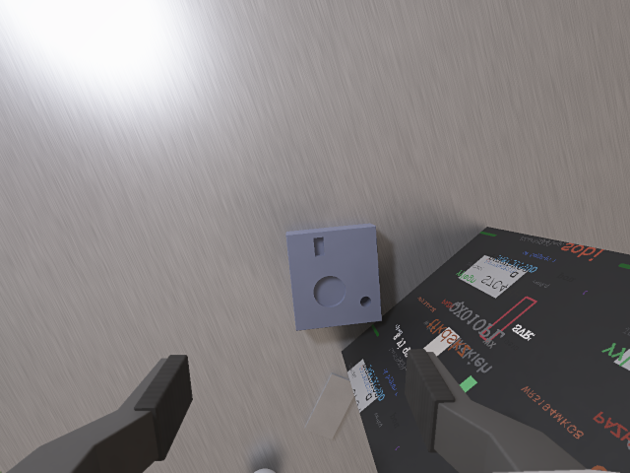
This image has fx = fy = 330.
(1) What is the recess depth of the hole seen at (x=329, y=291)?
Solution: 0.4 centimetres
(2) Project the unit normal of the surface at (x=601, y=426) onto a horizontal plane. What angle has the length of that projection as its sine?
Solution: 90 degrees
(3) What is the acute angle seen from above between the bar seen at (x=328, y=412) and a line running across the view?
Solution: 65 degrees
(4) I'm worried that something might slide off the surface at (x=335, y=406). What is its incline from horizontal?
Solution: 0 degrees
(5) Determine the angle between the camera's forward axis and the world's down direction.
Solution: 9 degrees
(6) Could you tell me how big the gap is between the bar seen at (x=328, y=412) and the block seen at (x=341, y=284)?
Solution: 5.7 centimetres
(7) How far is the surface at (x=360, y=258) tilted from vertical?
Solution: 90 degrees
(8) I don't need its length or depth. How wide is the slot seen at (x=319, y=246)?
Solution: 0.9 centimetres
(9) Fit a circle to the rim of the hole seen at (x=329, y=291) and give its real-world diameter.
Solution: 2.9 centimetres
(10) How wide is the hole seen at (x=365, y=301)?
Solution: 1.0 centimetres
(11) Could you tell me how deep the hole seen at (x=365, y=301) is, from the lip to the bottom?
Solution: 1.1 centimetres
